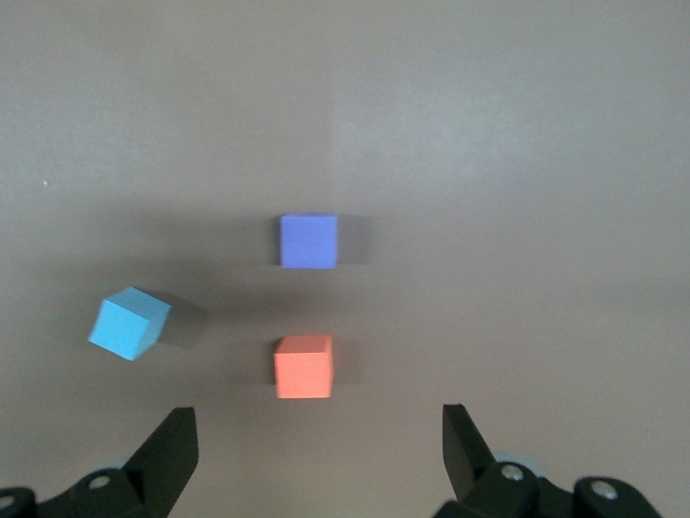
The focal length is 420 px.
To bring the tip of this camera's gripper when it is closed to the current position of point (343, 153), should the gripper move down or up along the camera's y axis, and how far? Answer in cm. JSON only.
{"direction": "up", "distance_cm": 19.1}

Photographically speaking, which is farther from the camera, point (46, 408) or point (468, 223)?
point (46, 408)

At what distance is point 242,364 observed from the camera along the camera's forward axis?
1.892 ft

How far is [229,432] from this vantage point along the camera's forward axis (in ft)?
1.97

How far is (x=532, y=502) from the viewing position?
0.312 ft

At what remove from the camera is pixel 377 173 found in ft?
1.69

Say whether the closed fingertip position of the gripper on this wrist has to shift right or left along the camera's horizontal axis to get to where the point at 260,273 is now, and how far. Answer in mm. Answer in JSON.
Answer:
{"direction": "left", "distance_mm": 104}

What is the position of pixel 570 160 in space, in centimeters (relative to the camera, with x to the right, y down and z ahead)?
(27.0, -12.2, 50.2)

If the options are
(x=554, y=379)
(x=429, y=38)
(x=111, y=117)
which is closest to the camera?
(x=429, y=38)

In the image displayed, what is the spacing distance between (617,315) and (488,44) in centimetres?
37.8

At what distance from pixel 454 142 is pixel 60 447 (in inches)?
27.80

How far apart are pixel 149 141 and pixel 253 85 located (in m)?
0.15

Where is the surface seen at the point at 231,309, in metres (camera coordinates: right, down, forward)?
(-0.156, 0.065, 0.560)

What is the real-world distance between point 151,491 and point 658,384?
65.6 cm

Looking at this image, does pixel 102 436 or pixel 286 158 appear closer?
pixel 286 158

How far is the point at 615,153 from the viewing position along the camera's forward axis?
0.50 meters

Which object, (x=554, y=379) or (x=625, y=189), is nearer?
(x=625, y=189)

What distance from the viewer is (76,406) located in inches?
23.64

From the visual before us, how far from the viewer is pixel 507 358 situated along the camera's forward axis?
56.0 centimetres

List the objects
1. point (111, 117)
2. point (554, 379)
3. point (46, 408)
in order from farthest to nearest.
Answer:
1. point (46, 408)
2. point (554, 379)
3. point (111, 117)

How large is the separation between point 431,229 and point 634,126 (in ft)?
0.87

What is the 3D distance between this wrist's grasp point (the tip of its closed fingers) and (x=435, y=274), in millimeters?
397

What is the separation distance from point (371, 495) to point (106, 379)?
421 millimetres

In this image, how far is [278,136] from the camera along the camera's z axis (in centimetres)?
50.9

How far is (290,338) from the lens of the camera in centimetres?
55.9

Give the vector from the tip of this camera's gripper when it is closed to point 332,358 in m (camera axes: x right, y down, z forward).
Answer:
(-0.010, 0.074, 0.405)

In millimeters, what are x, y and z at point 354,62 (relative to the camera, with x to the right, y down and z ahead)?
(8, -233, 488)
